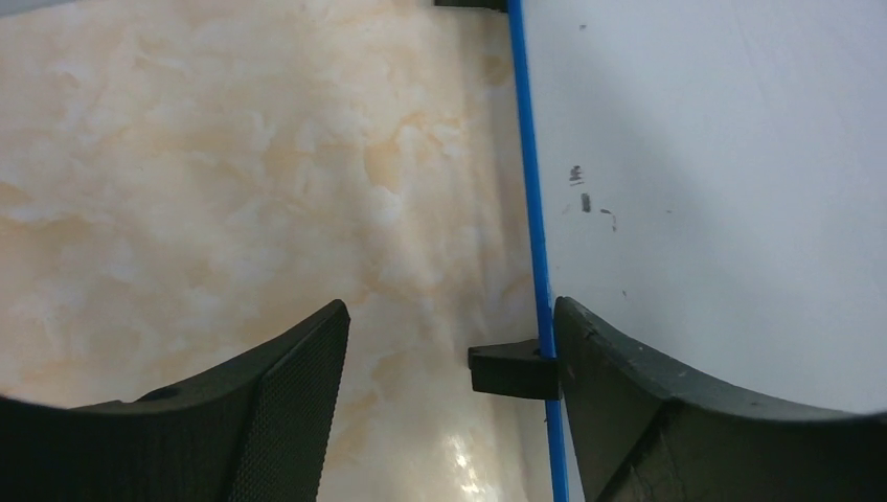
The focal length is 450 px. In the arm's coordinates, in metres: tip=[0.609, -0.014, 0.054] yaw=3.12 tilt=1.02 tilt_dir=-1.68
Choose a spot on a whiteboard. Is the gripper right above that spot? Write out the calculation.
Whiteboard: at (709, 99)
Where the gripper would land: (441, 310)
Gap right in the picture ≈ 0.108 m
Gap up in the picture ≈ 0.085 m
Picture right, in the arm's axes = (cos(yaw), sin(yaw)) = (cos(3.12), sin(3.12)) = (-1.000, 0.022)
Picture up, in the arm's axes = (-sin(yaw), cos(yaw)) = (-0.022, -1.000)
Move = gap right × picture right + gap up × picture up = 0.108 × (-1.000, 0.022) + 0.085 × (-0.022, -1.000) = (-0.110, -0.083) m
Goal = tip + move = (0.609, -0.014) + (-0.110, -0.083) = (0.499, -0.097) m
Length of the move = √((-0.110)² + (-0.083)²) = 0.138 m
Lined up (within 0.02 m)? 0.138 ≥ 0.02, so no
